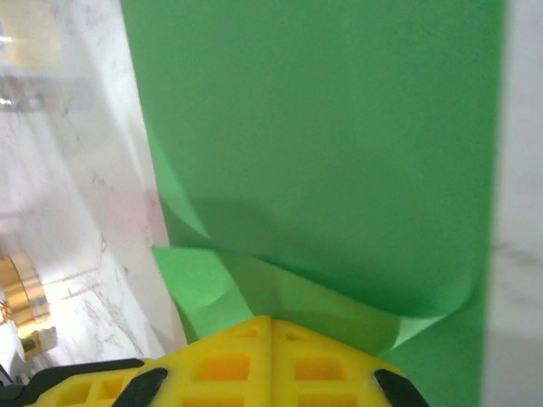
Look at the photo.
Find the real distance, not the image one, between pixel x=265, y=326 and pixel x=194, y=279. 3.9 centimetres.
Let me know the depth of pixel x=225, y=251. 10.0 centimetres.
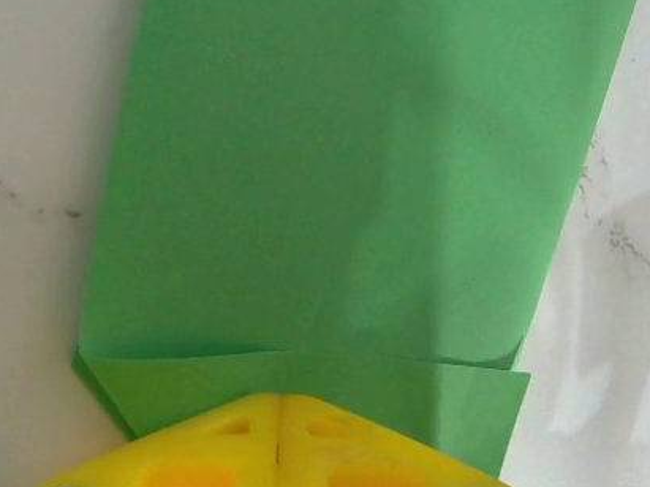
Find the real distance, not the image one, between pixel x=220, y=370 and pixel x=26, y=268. 2.9 centimetres.
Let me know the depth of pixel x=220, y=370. 8.1 centimetres.
